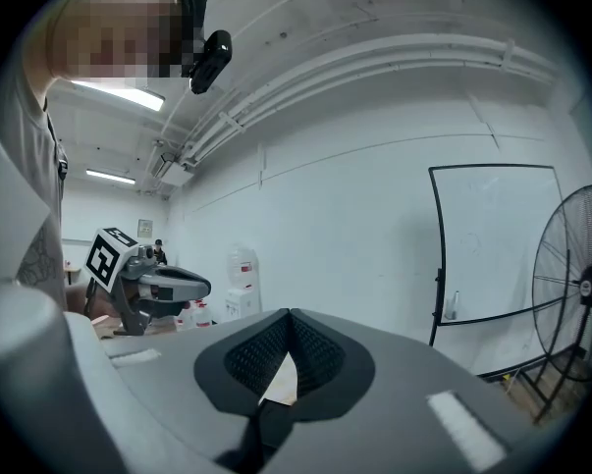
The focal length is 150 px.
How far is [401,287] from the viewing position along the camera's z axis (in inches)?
34.79

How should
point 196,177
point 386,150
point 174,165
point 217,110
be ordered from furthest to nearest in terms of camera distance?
point 196,177 > point 174,165 > point 217,110 > point 386,150

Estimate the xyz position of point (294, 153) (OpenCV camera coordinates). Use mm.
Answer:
(-21, -893, 1462)

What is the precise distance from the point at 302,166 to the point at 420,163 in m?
1.030

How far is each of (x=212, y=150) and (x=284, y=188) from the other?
1322 mm

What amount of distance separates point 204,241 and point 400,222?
269.3cm

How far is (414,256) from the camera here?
0.852m

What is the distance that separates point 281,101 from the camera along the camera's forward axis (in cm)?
113.4

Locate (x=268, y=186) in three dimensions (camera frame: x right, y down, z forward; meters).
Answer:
(-0.309, -0.566, 1.606)

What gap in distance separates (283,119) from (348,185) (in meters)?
1.316

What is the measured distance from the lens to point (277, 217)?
1502 mm

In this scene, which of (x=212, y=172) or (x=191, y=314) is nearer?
(x=191, y=314)

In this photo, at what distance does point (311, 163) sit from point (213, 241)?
182.8 cm

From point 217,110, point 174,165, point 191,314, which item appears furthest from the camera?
point 174,165

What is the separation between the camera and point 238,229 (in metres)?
1.828

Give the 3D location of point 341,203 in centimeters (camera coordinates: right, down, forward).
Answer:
(37.0, -27.5, 117.0)

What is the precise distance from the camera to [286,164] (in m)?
1.503

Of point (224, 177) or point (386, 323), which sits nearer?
point (386, 323)

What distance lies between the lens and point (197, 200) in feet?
8.514

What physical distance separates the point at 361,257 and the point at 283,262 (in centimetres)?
73.1

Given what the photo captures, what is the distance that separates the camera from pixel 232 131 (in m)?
1.477

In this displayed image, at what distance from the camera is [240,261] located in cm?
146.4

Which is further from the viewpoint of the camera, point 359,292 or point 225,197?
point 225,197
